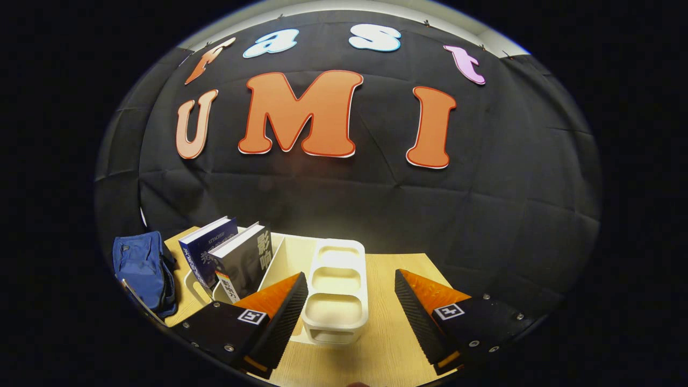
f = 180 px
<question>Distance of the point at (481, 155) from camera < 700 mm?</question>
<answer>Yes</answer>
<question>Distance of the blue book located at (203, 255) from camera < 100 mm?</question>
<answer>No</answer>
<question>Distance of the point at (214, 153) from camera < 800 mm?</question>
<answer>Yes</answer>
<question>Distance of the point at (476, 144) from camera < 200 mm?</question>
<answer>No</answer>
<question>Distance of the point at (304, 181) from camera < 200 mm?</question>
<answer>No</answer>
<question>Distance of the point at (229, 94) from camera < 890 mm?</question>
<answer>Yes</answer>
